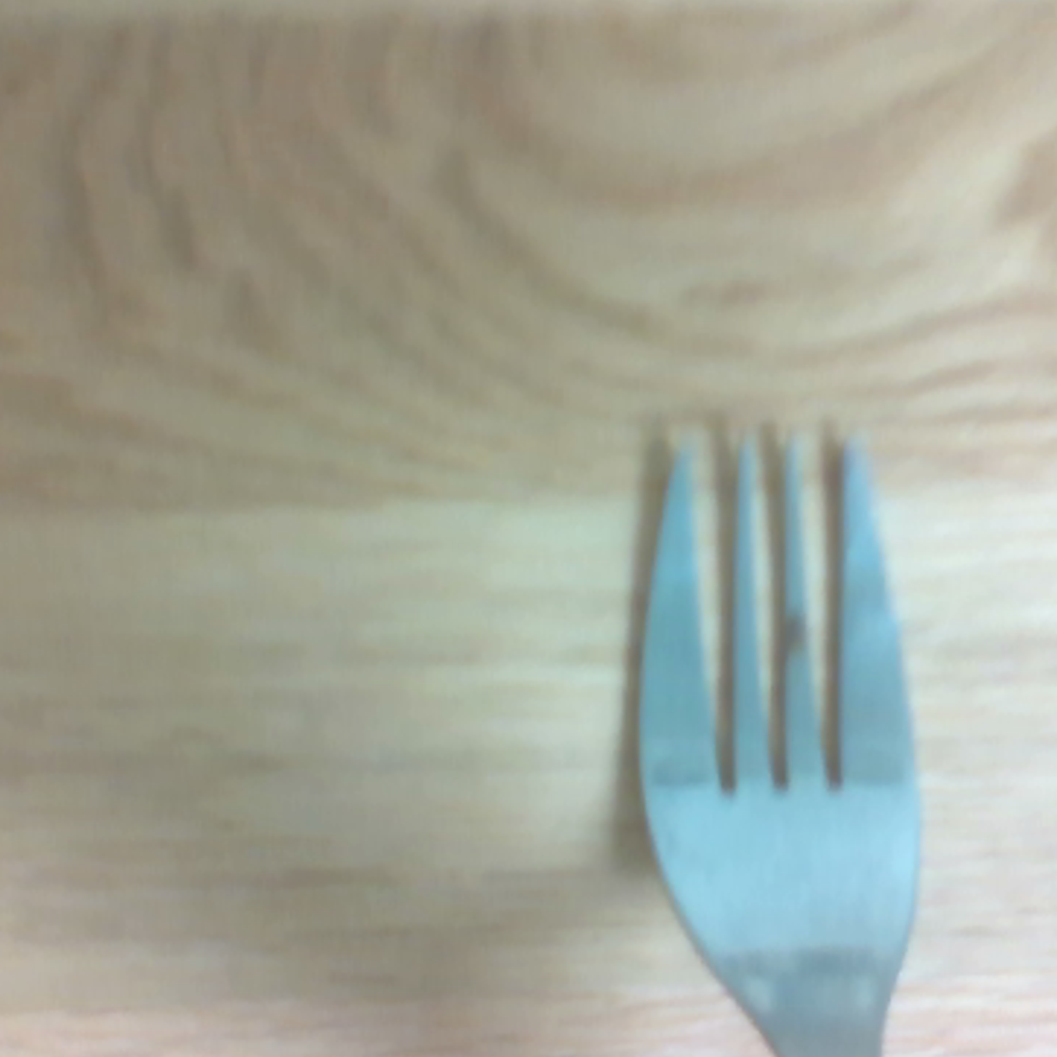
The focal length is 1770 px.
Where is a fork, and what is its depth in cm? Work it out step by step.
Position in the image: (789, 865)
Opposite edges: (670, 887), (917, 862)
Span in the image = sqrt((917 - 670)**2 + (887 - 862)**2) = 248 px
True span ~ 2.5 cm
Depth = focal length * true span / span in the image = 1770 * 2.5 / 248 = 17.8 cm
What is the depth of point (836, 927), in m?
0.179
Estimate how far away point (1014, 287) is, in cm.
18.5
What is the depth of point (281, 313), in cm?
18.4
